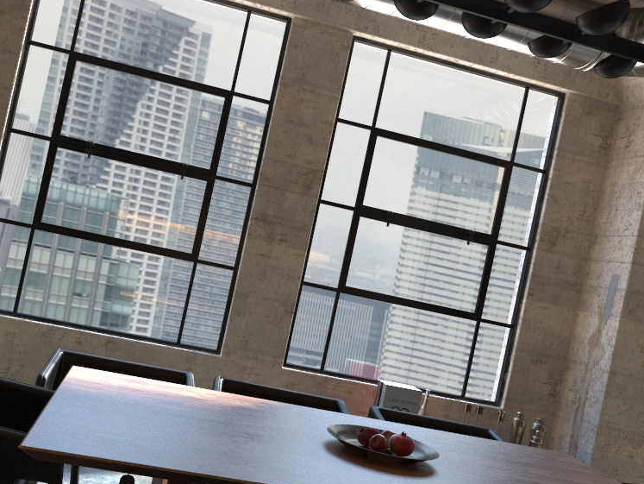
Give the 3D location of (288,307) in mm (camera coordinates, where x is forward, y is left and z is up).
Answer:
(5619, 248, -483)

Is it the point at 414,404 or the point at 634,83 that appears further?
the point at 634,83

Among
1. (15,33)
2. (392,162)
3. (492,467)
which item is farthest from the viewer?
(392,162)

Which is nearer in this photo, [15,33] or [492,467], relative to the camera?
[492,467]

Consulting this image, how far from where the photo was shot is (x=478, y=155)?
5.98 metres

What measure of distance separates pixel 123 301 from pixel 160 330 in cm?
34

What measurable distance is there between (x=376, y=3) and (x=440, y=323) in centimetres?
242

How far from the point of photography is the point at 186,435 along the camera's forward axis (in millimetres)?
2554

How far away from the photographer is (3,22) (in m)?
5.19

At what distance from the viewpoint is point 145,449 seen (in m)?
2.29

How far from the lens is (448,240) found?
19.5 ft

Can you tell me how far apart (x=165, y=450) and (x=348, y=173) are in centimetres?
371

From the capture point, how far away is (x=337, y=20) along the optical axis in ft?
18.4

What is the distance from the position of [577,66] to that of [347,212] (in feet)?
6.36

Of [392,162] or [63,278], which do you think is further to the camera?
[392,162]

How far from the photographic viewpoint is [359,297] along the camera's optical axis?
19.0ft

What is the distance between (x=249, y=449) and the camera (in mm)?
2552

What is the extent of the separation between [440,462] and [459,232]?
318 cm

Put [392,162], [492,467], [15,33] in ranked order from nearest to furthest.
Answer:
1. [492,467]
2. [15,33]
3. [392,162]

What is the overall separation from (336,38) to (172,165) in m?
1.53

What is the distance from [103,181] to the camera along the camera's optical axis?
213 inches

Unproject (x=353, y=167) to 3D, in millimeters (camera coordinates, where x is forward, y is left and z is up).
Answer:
(5780, -233, 559)

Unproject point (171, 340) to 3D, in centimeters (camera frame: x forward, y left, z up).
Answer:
(552, 110, -71)
